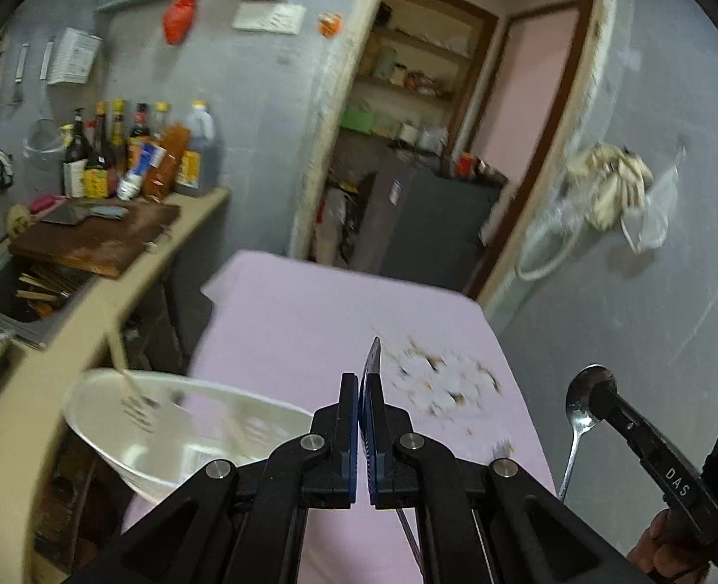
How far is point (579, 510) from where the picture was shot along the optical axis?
0.502 m

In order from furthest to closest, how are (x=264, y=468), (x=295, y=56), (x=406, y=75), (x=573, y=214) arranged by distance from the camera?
(x=406, y=75)
(x=573, y=214)
(x=295, y=56)
(x=264, y=468)

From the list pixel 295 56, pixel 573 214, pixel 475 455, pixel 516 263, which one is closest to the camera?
pixel 475 455

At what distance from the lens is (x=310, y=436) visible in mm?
77

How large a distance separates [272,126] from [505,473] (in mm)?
823

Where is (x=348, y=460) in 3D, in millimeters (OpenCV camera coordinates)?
(-3, 44, 71)

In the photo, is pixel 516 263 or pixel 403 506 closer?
pixel 403 506

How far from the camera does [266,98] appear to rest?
0.630 m

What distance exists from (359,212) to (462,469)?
5.959ft

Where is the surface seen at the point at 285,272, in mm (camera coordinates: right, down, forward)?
(-124, -33, 500)

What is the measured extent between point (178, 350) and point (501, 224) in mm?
1322

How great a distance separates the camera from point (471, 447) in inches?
12.73

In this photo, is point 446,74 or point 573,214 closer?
point 573,214

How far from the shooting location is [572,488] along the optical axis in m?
0.564

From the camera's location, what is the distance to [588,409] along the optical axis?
0.154 metres

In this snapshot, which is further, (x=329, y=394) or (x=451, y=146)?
(x=451, y=146)

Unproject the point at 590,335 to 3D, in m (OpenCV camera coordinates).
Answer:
(0.673, 0.117, 0.683)

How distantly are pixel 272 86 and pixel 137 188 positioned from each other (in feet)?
1.383

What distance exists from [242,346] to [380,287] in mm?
278

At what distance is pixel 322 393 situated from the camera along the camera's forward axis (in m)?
0.345

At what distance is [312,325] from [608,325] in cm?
78.4

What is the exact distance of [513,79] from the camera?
1220 mm

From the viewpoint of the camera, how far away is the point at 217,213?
2.618 ft
